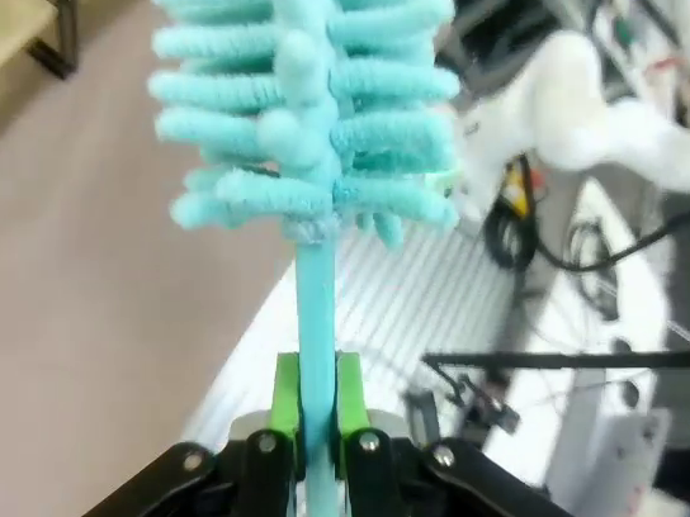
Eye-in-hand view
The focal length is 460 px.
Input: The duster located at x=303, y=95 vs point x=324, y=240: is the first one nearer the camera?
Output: Yep
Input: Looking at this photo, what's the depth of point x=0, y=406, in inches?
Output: 16.5 inches
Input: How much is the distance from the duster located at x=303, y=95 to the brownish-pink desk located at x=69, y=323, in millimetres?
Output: 514 millimetres
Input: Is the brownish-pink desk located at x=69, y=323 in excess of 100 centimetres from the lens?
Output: Nope
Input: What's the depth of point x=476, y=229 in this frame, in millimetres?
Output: 976 millimetres
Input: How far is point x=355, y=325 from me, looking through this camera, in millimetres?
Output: 819 millimetres
